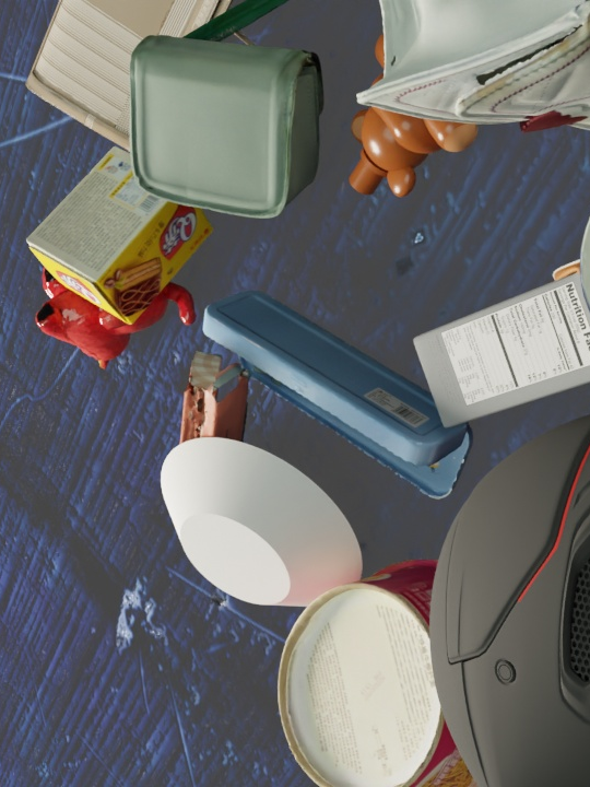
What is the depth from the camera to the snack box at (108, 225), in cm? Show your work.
Edge pixels: (129, 155), (40, 264)
Physical span across the line of sight: about 10.7 cm
Span in the image = sqrt((129 - 40)^2 + (264 - 155)^2) = 141 px
Focal length: about 1000 px
Depth = focal length * physical span / span in the image = 1000 * 10.7 / 141 = 75.9 cm
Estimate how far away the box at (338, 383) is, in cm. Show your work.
Edge pixels: (215, 301), (462, 468)
Physical span across the line of sight: about 20.9 cm
Span in the image = sqrt((462 - 215)^2 + (468 - 301)^2) = 298 px
Depth = focal length * physical span / span in the image = 1000 * 20.9 / 298 = 70.1 cm
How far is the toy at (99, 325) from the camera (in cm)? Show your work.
Edge pixels: (39, 308), (194, 322)
Physical span across the line of sight: about 12.9 cm
Span in the image = sqrt((194 - 39)^2 + (322 - 308)^2) = 156 px
Depth = focal length * physical span / span in the image = 1000 * 12.9 / 156 = 82.7 cm
